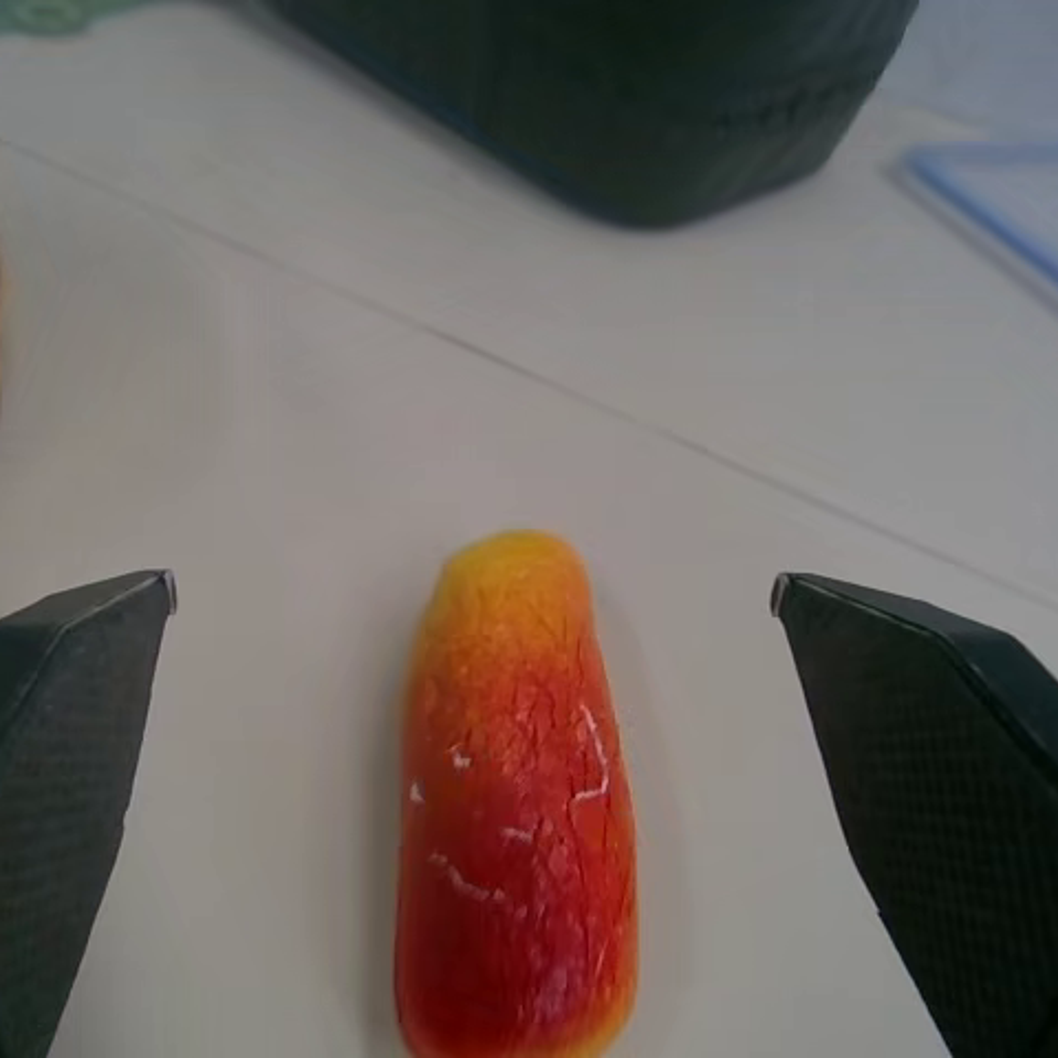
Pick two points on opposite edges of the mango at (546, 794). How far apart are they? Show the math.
Actual span ≈ 4.6 cm
Endpoints: (402, 794), (631, 794)
Apparent span = 631 - 402 = 229 px
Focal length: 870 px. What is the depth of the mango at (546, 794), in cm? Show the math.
Depth = focal length * actual span / apparent span = 870 * 4.6 / 229 = 17.5 cm
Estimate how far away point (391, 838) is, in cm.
19.2
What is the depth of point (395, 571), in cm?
23.7
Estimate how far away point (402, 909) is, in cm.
16.5
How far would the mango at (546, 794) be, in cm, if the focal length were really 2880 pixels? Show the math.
Depth = focal length * actual span / apparent span = 2880 * 4.6 / 229 = 57.9 cm
